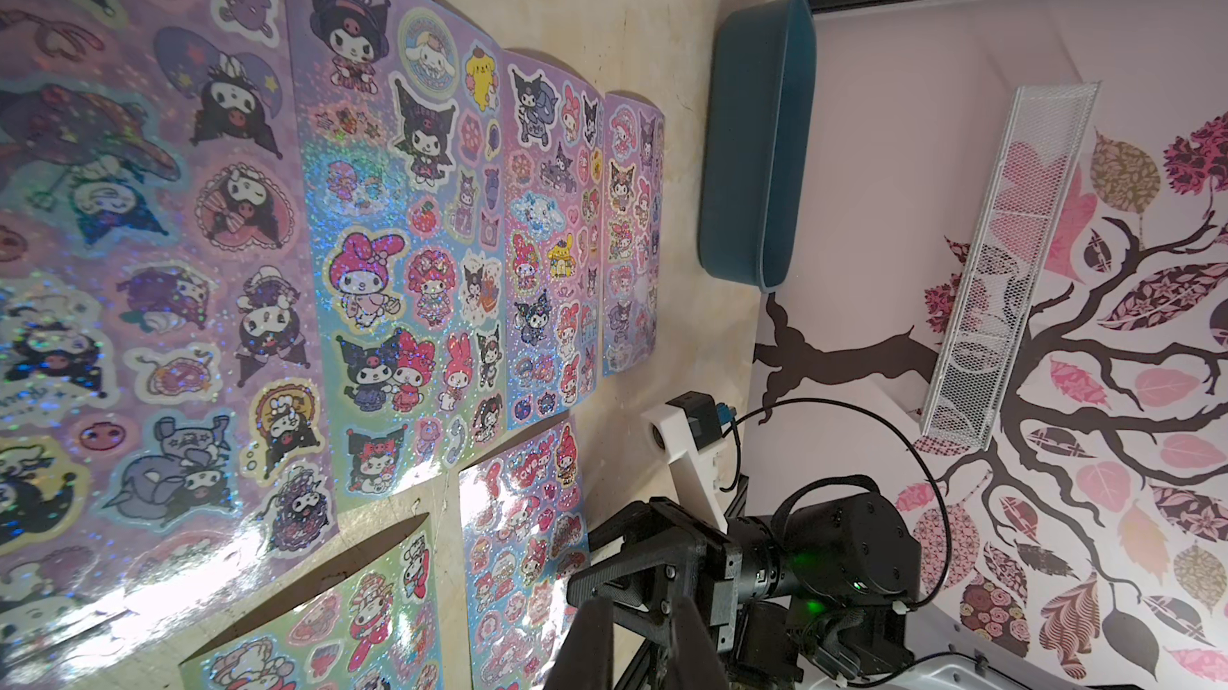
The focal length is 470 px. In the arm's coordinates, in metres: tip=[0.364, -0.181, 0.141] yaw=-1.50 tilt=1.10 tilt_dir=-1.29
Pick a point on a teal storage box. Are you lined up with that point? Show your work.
Teal storage box: pixel (753, 145)
Spot straight below the gripper: (295, 480)
Gap right in the picture ≈ 0.358 m
Gap up in the picture ≈ 0.131 m
Picture right, in the arm's axes = (cos(yaw), sin(yaw)) = (cos(-1.50), sin(-1.50)) = (0.071, -0.997)
Picture up, in the arm's axes = (-sin(yaw), cos(yaw)) = (0.997, 0.071)
Move = gap right × picture right + gap up × picture up = 0.358 × (0.071, -0.997) + 0.131 × (0.997, 0.071) = (0.156, -0.348) m
New position = tip + move = (0.364, -0.181) + (0.156, -0.348) = (0.520, -0.529) m
Distance to move = √(0.156² + (-0.348)²) = 0.381 m
Lined up (within 0.02 m)? 0.381 ≥ 0.02, so no
